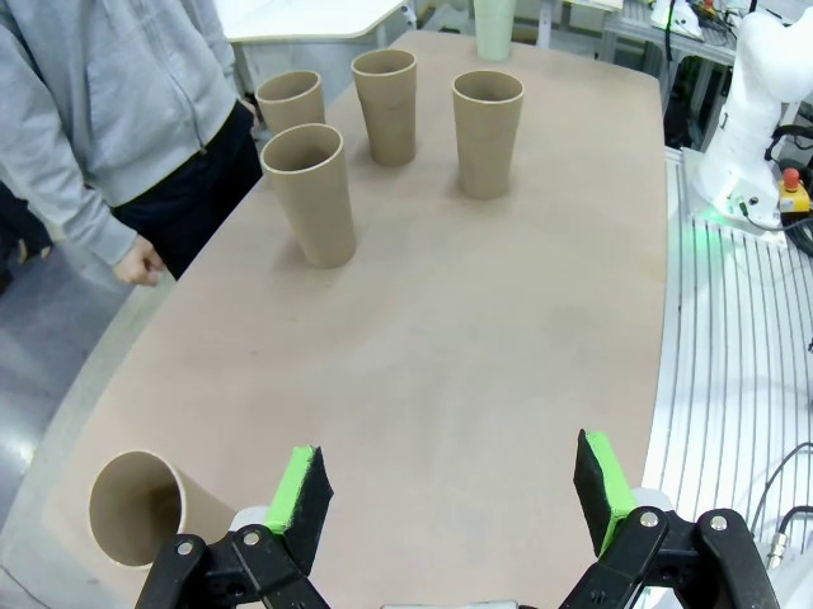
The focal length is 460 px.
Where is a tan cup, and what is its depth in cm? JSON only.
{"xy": [478, 142], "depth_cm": 53.4}
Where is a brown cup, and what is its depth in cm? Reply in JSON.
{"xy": [323, 235], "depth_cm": 51.1}
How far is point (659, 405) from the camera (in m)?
0.579
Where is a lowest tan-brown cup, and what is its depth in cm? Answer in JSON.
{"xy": [145, 501], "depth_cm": 30.5}
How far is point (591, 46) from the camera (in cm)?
204.5
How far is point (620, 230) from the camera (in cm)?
57.5
